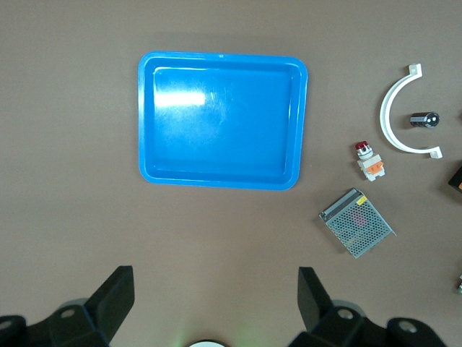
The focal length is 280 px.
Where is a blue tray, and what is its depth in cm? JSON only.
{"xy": [221, 116], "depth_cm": 58.9}
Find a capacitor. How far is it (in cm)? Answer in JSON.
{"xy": [426, 119], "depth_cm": 53.9}
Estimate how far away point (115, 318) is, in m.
0.129
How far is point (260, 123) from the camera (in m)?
0.591
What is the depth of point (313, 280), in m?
0.133
